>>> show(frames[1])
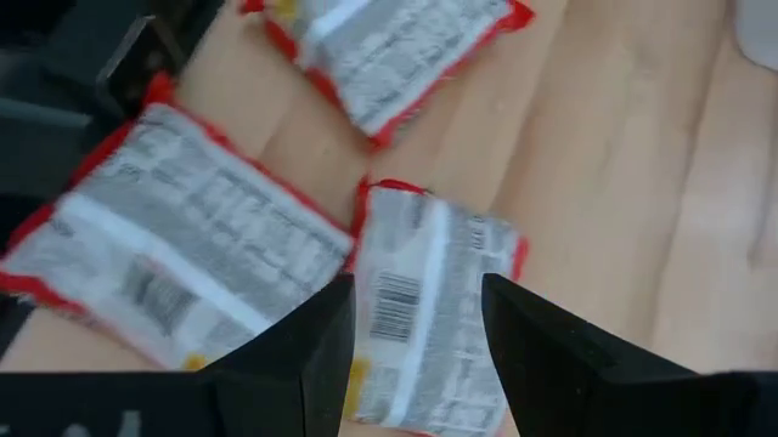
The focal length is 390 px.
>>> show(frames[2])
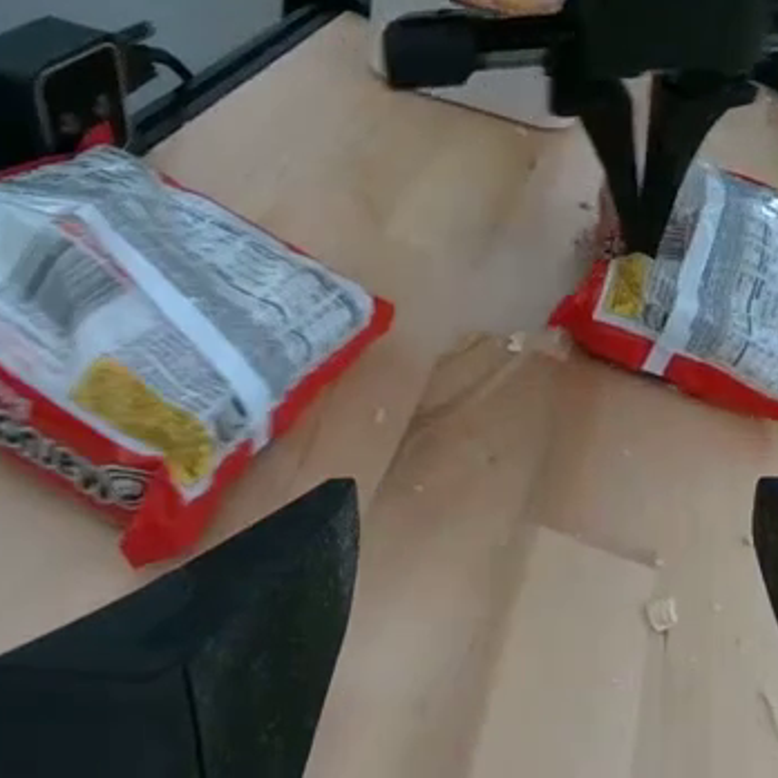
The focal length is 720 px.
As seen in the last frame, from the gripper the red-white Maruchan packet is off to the left.
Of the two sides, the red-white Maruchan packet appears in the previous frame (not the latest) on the left.
